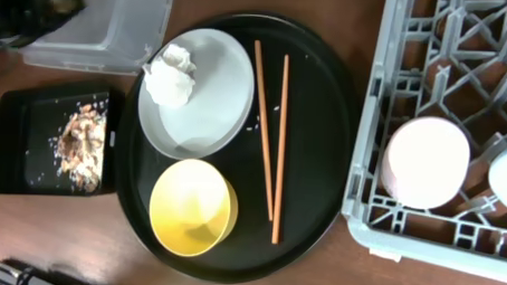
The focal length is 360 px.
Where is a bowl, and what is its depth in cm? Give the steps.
Location: (194, 199)
Endpoints: (159, 177), (221, 239)
Span in pixels = sqrt((221 - 159)^2 + (239 - 177)^2) = 88 px
True span ≈ 11.5 cm
Distance from the camera = focal length * true span / span in pixels = 360 * 11.5 / 88 = 47.0 cm
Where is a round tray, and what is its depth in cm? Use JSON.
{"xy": [246, 258], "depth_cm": 46.6}
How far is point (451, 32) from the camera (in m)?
0.355
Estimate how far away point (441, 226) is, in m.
0.377
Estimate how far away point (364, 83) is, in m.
0.434
